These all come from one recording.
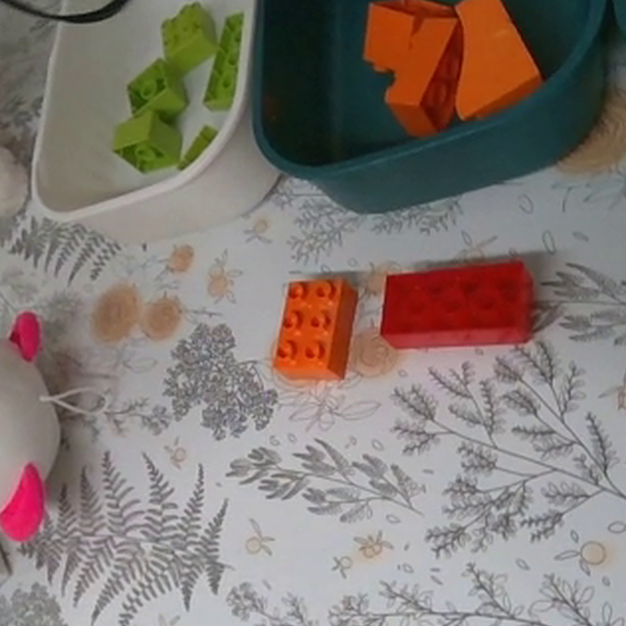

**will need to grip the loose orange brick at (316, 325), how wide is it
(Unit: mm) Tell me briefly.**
Roughly 36 mm.

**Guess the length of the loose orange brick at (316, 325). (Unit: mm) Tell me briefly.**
Around 53 mm, longest side.

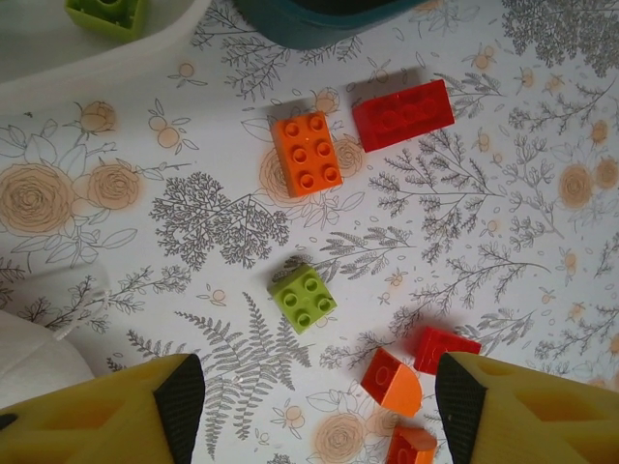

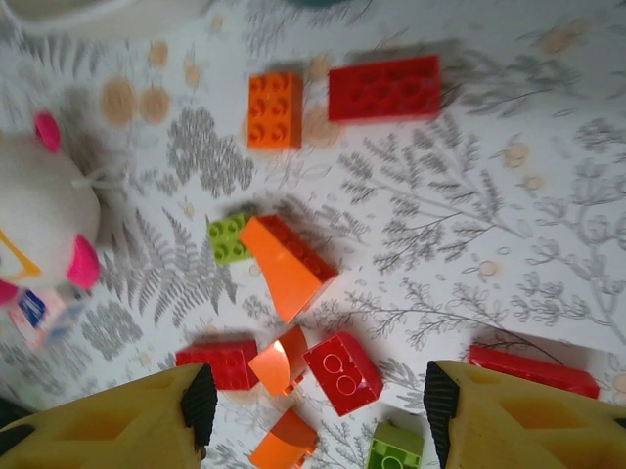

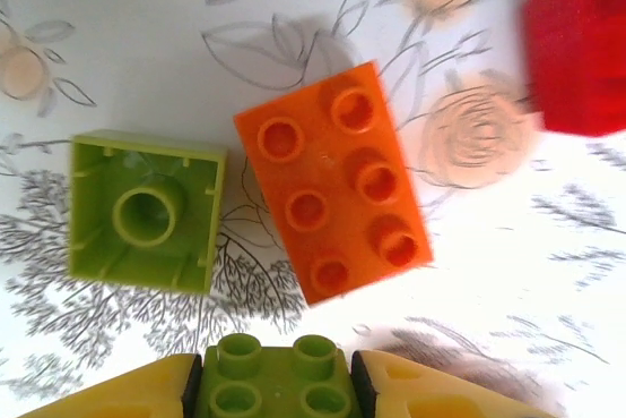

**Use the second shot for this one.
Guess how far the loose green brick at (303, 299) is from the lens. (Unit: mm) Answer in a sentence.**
It's about 238 mm away.

